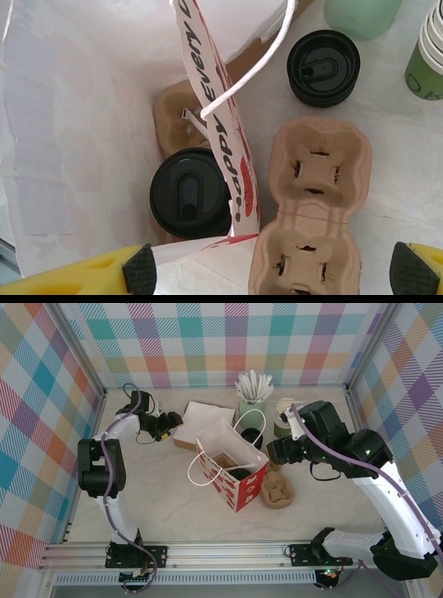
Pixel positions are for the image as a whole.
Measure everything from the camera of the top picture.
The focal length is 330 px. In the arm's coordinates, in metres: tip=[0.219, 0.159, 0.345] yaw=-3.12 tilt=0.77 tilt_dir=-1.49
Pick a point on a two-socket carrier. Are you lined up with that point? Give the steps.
Two-socket carrier: at (313, 211)
Going straight down, the gripper lands at: (285, 248)
Gap right in the picture ~ 0.029 m
Gap up in the picture ~ 0.036 m
Picture right, in the arm's axes = (cos(yaw), sin(yaw)) = (cos(-3.12), sin(-3.12)) = (-1.000, -0.022)
Picture up, in the arm's axes = (-sin(yaw), cos(yaw)) = (0.022, -1.000)
Move = gap right * picture right + gap up * picture up = 0.029 * (-1.000, -0.022) + 0.036 * (0.022, -1.000) = (-0.028, -0.037) m
Target = tip + move = (0.219, 0.159) + (-0.028, -0.037) = (0.191, 0.122) m
Length of the move = sqrt((-0.028)**2 + (-0.037)**2) = 0.046 m
Lined up (within 0.02 m)? 0.046 >= 0.02, so no
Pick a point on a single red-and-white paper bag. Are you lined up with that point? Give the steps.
Single red-and-white paper bag: at (84, 59)
Going straight down, the gripper lands at: (285, 248)
Gap right in the picture ~ -0.172 m
Gap up in the picture ~ 0.160 m
Picture right, in the arm's axes = (cos(yaw), sin(yaw)) = (cos(-3.12), sin(-3.12)) = (-1.000, -0.022)
Picture up, in the arm's axes = (-sin(yaw), cos(yaw)) = (0.022, -1.000)
Move = gap right * picture right + gap up * picture up = -0.172 * (-1.000, -0.022) + 0.160 * (0.022, -1.000) = (0.176, -0.156) m
Target = tip + move = (0.219, 0.159) + (0.176, -0.156) = (0.395, 0.003) m
Length of the move = sqrt(0.176**2 + (-0.156)**2) = 0.235 m
Lined up (within 0.02 m)? 0.235 >= 0.02, so no
